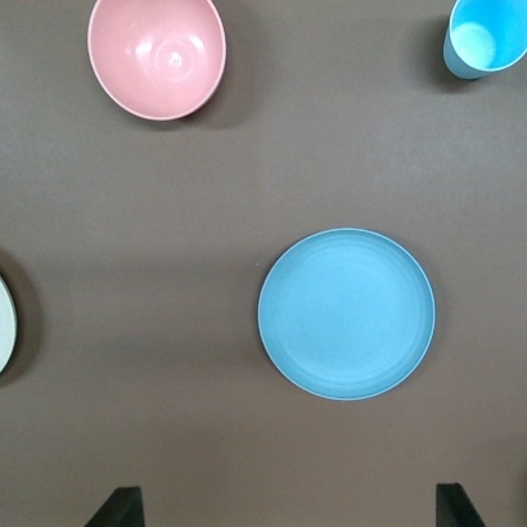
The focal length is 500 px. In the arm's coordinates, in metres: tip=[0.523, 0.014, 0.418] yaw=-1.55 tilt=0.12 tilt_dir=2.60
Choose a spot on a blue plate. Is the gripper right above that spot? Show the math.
Blue plate: pixel (345, 302)
Going straight down, the gripper lands at: (334, 284)
Error right in the image ≈ 0.013 m
Error up in the image ≈ -0.021 m
Image right, in the arm's axes = (cos(yaw), sin(yaw)) = (cos(-1.55), sin(-1.55)) = (0.021, -1.000)
Image up, in the arm's axes = (-sin(yaw), cos(yaw)) = (1.000, 0.021)
Move = error right · image right + error up · image up = 0.013 · (0.021, -1.000) + (-0.021) · (1.000, 0.021) = (-0.021, -0.013) m
Goal = tip + move = (0.523, 0.014) + (-0.021, -0.013) = (0.502, 0.001) m
Length of the move = √((-0.021)² + (-0.013)²) = 0.025 m
Lined up (within 0.02 m)? 0.025 ≥ 0.02, so no
